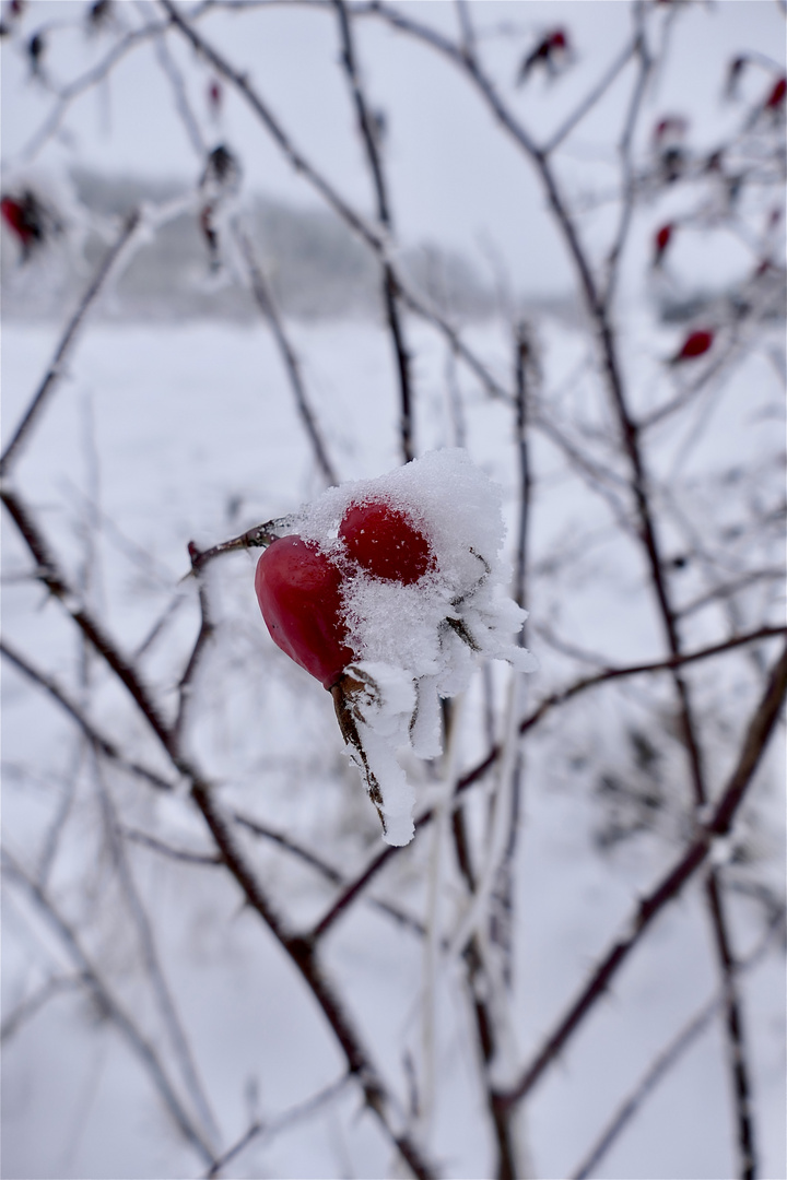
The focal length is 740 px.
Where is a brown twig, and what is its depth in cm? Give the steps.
Location: (285, 355)
Edge pixels: (236, 225), (332, 485)
Span in the image = sqrt((332 - 236)^2 + (485 - 225)^2) = 277 px
True span: about 6.2 cm
Distance from the camera = focal length * true span / span in the image = 740 * 6.2 / 277 = 16.6 cm
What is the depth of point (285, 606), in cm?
7.1
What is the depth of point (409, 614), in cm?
6.9
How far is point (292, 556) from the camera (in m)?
0.07
